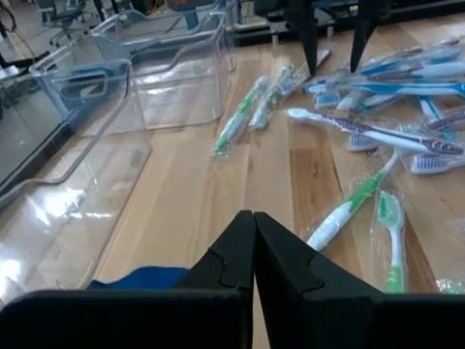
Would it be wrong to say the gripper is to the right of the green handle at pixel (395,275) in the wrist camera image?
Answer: yes
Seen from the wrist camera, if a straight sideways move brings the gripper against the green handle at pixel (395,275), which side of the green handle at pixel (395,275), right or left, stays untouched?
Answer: right
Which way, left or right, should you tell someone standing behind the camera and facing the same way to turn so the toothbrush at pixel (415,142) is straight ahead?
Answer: right
